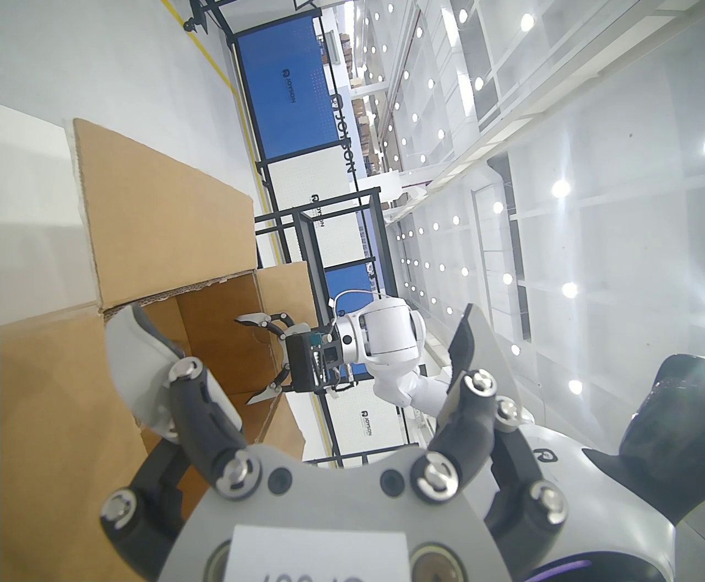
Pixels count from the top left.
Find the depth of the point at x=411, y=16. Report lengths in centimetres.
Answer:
About 401.3 centimetres.
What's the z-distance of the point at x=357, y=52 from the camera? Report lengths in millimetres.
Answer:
5115 millimetres or so.
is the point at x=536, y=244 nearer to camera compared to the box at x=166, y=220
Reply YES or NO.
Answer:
NO.
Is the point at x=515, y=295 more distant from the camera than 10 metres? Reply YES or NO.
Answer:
NO.
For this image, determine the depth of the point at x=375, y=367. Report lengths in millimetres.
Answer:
The point at x=375, y=367 sits about 434 millimetres away.
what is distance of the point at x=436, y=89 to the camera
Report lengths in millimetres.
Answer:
Roughly 4629 millimetres.
